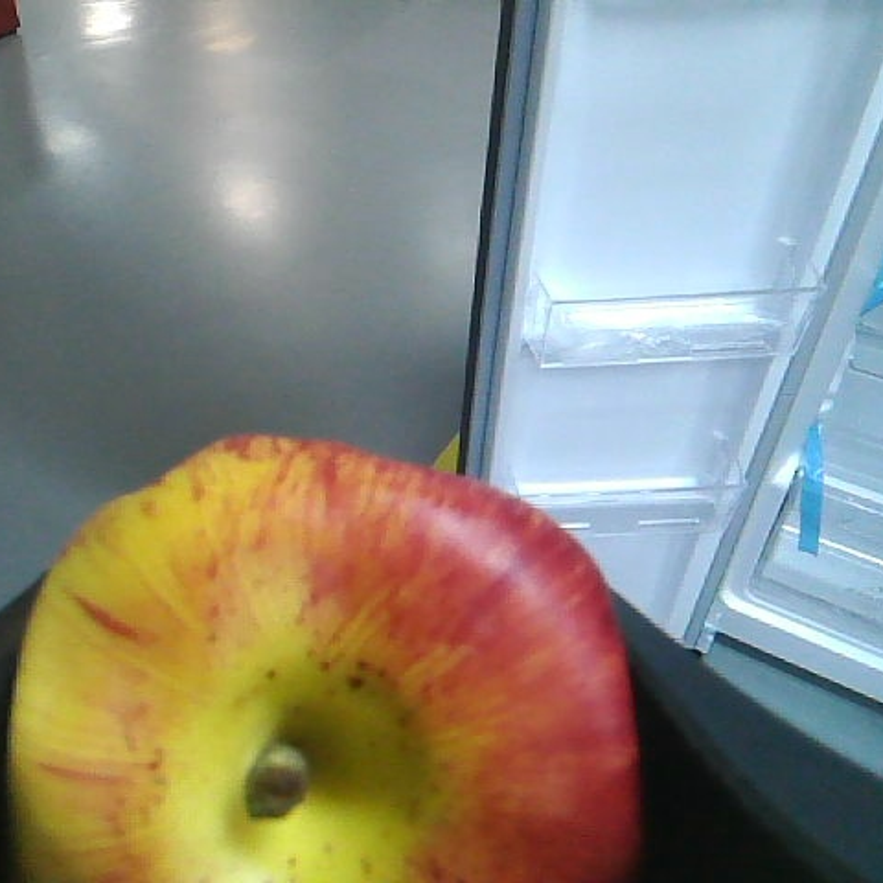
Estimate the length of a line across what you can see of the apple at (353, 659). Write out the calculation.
Physical span ≈ 5.8 cm
Endpoints: (21, 659), (624, 659)
Span in the image = 624 - 21 = 603 px
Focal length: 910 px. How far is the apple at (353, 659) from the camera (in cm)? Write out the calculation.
Distance = focal length × physical span / span in the image = 910 × 5.8 / 603 = 8.8 cm
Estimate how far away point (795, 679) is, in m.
1.424
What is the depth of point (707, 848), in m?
0.075
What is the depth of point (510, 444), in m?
1.086
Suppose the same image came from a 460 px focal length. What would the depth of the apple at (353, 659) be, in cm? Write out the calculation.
Distance = focal length × physical span / span in the image = 460 × 5.8 / 603 = 4.4 cm
